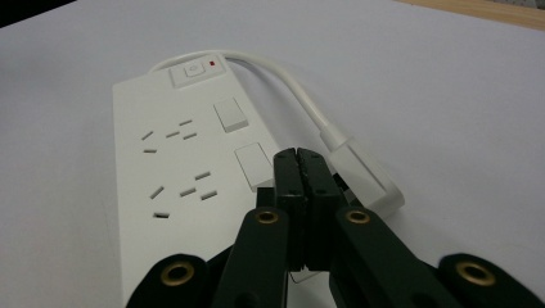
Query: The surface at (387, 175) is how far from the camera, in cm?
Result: 11.6 cm
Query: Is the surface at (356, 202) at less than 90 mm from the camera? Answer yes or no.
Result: no
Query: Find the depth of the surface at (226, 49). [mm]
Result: 269 mm
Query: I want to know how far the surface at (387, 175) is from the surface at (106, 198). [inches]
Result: 6.2 in
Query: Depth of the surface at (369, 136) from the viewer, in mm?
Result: 178 mm
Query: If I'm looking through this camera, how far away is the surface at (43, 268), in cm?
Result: 14.0 cm
